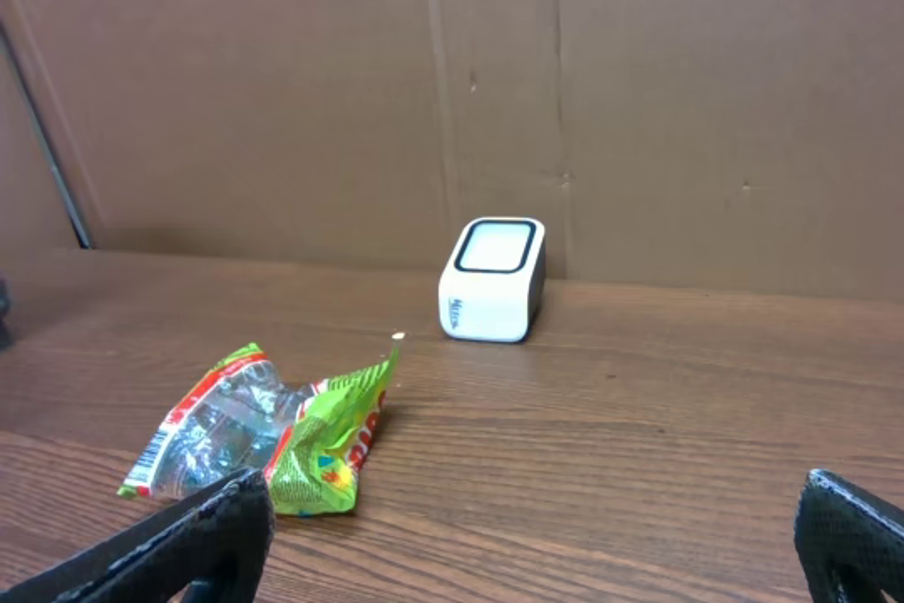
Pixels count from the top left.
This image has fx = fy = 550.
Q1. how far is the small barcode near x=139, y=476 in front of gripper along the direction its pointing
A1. 17.9cm

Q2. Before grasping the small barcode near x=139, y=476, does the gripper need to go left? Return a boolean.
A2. true

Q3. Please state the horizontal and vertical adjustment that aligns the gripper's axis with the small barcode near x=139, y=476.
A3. left by 23.9cm and down by 16.3cm

